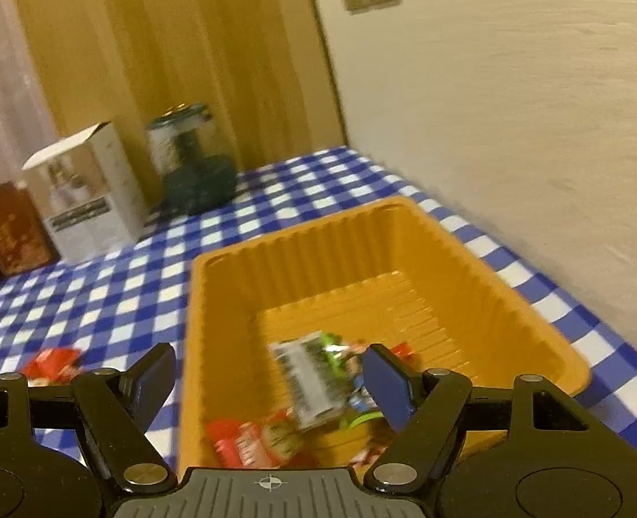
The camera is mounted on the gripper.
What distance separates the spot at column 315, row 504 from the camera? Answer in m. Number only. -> 0.052
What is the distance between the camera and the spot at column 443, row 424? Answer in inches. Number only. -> 2.9
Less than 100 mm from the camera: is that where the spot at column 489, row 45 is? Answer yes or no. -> no
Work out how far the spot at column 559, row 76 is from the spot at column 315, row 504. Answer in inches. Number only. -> 12.5
